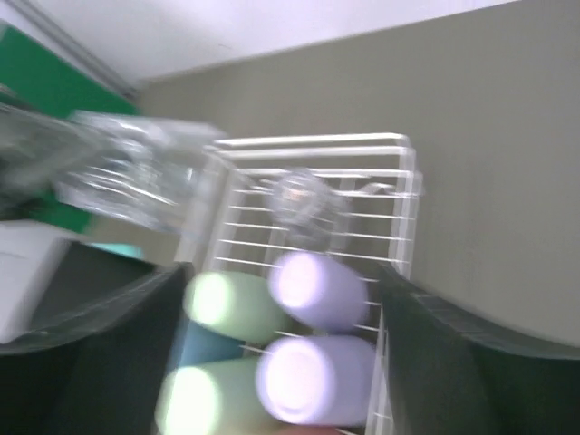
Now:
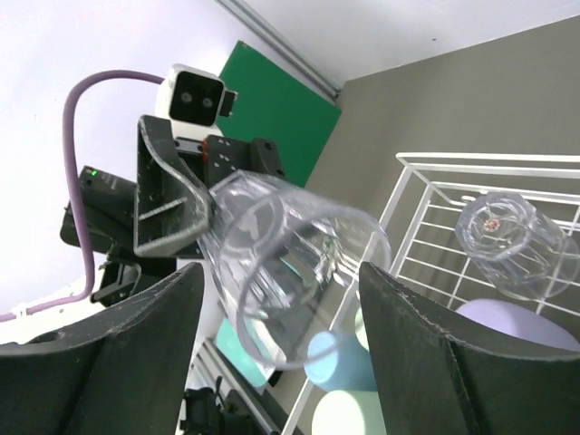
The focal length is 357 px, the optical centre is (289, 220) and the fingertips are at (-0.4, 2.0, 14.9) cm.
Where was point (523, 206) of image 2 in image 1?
[315, 179]
